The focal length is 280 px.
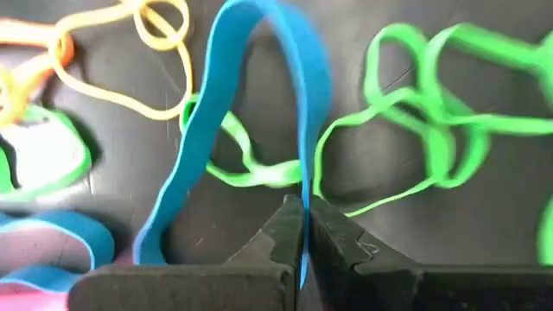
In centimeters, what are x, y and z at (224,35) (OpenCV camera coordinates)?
(-2.3, -5.1, 11.7)

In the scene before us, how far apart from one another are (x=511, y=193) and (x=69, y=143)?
0.219m

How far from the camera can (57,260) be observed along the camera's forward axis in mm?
159

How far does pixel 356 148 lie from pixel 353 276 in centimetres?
8.3

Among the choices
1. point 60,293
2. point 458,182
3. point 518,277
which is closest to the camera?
point 518,277

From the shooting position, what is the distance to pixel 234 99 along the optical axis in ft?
0.439

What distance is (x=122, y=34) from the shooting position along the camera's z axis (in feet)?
0.447

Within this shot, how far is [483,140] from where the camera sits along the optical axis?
0.385 feet

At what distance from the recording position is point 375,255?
0.061 m

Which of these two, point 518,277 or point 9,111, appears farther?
point 9,111

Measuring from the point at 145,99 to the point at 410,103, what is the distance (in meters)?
0.125

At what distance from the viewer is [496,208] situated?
0.125 m

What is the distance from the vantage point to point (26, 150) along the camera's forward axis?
152 mm

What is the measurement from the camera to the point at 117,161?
0.480ft

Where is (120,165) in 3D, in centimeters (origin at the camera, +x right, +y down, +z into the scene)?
(-8.3, 0.4, 14.6)

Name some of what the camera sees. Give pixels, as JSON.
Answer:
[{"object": "blue band", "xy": [223, 69]}]

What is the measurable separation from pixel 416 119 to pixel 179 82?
4.36 inches
